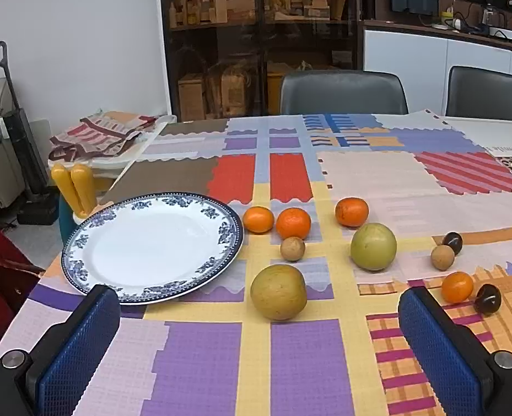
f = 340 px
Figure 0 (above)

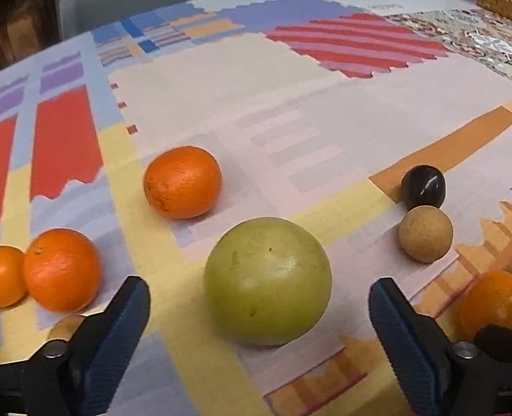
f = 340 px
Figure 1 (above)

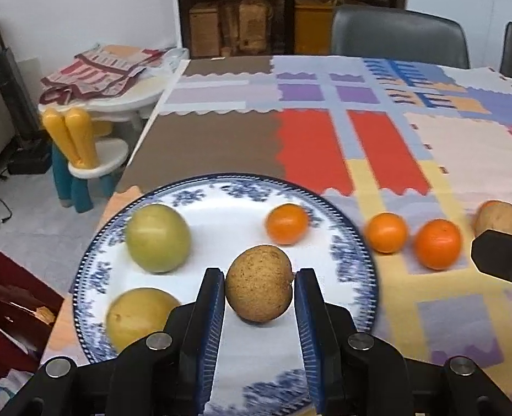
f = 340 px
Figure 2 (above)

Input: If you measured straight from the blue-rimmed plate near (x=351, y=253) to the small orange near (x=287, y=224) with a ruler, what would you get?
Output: 5.3cm.
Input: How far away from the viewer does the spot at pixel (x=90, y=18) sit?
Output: 132.3cm.
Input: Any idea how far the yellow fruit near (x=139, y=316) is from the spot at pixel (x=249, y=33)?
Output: 131.0cm.
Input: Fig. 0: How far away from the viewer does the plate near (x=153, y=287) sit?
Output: 31.4cm.
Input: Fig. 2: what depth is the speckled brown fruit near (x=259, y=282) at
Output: 11.1cm.
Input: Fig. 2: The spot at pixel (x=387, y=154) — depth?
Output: 35.9cm.
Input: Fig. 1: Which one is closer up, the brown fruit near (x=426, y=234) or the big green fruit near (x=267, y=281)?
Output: The big green fruit.
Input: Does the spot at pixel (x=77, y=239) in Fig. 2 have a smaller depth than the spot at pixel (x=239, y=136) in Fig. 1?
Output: No.
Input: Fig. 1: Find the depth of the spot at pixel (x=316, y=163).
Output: 20.4cm.
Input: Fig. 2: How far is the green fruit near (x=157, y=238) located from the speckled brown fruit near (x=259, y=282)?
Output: 13.0cm.
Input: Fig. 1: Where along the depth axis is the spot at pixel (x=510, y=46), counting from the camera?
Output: 37.4cm.
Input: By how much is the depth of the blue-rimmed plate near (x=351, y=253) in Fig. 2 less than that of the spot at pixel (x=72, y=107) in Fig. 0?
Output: 146.9cm.
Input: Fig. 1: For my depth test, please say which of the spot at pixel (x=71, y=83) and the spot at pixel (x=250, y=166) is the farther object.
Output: The spot at pixel (x=71, y=83).
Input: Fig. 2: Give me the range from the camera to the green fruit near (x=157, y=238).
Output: 22.2cm.
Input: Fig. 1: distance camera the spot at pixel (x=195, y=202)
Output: 16.2cm.
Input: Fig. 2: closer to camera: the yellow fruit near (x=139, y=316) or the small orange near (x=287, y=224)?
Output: The yellow fruit.
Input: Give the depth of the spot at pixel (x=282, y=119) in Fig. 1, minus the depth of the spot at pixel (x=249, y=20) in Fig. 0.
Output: -104.1cm.
